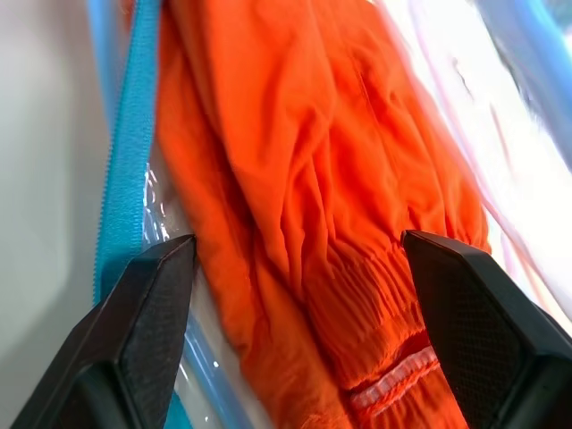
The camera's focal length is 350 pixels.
| the orange cloth seen at (304, 180) depth estimate | 105 mm. |
| the spot at (326, 209) depth estimate | 107 mm. |
| the spot at (259, 328) depth estimate | 94 mm. |
| the spot at (470, 315) depth estimate | 70 mm. |
| the spot at (341, 141) depth estimate | 117 mm. |
